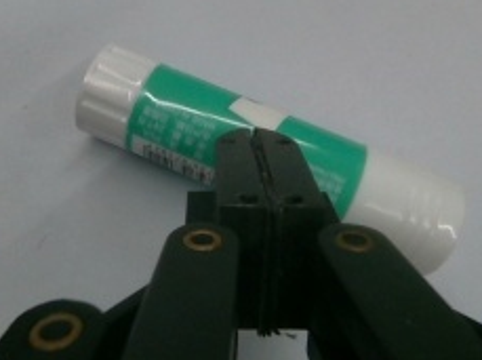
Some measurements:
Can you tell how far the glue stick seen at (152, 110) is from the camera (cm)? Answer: 11.4cm
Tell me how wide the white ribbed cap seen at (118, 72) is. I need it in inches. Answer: 0.5in
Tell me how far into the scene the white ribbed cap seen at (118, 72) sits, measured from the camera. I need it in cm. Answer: 11.7cm
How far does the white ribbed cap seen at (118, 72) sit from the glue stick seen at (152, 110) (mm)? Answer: 13mm
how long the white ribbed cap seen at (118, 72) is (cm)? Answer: 2.4cm
